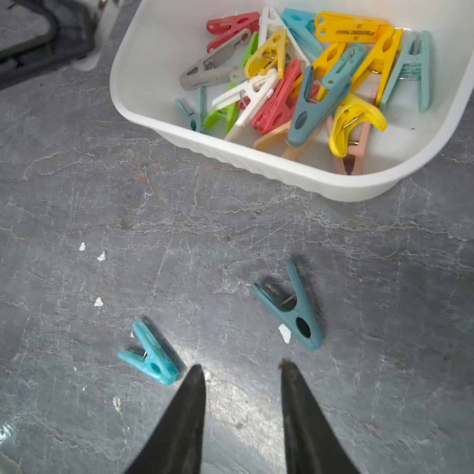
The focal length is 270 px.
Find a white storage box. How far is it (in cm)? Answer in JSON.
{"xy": [167, 38], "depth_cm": 24.5}
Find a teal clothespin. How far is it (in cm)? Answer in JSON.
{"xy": [299, 320], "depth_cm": 18.5}
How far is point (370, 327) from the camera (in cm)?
17.8
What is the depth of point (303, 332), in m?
0.182
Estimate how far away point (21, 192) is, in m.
0.334
